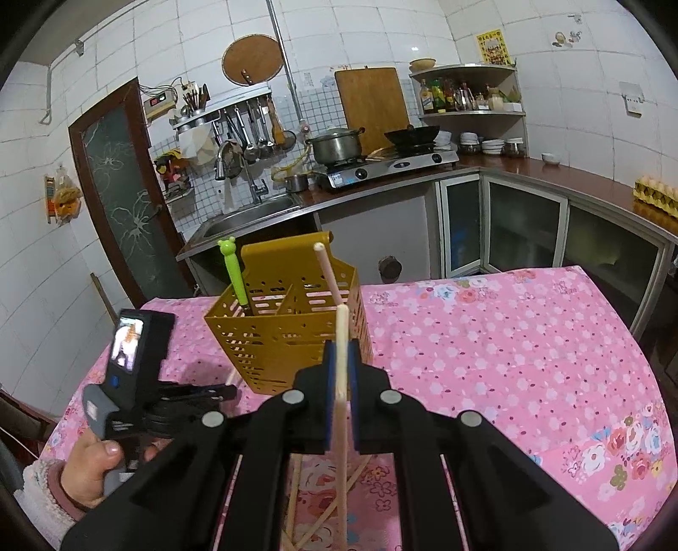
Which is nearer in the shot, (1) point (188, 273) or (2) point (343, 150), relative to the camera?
(2) point (343, 150)

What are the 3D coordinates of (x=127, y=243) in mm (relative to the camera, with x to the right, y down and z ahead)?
(-1445, -240, 1327)

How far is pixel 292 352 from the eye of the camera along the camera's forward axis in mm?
239

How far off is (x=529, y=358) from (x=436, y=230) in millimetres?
1114

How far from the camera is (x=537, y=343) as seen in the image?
25.4cm

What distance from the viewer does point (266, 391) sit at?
0.959ft

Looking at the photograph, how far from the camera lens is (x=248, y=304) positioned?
29.7 centimetres

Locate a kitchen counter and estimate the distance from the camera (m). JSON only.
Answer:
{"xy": [530, 174], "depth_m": 0.889}

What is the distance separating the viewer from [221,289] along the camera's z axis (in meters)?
1.197

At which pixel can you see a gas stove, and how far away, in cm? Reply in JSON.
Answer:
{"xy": [390, 165], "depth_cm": 109.9}

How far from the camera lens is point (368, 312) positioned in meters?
0.388

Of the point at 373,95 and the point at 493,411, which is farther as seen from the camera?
the point at 373,95

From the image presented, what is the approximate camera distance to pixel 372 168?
1084mm

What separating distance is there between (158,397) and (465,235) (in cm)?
146.7

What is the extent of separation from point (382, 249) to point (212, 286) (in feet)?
2.725

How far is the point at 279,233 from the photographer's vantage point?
3.658ft

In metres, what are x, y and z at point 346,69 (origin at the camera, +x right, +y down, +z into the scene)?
(0.039, -1.292, 1.238)

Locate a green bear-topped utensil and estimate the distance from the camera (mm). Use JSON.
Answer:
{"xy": [233, 271], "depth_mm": 284}

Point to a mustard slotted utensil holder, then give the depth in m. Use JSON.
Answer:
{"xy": [288, 335], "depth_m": 0.228}

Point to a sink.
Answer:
[250,216]

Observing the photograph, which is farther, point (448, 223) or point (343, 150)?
point (448, 223)
